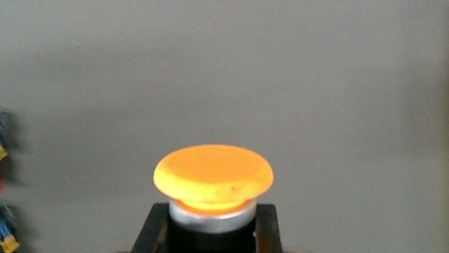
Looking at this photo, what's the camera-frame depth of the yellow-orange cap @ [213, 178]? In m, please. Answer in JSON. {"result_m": 0.138}
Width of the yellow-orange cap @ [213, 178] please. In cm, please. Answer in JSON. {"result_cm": 3.8}
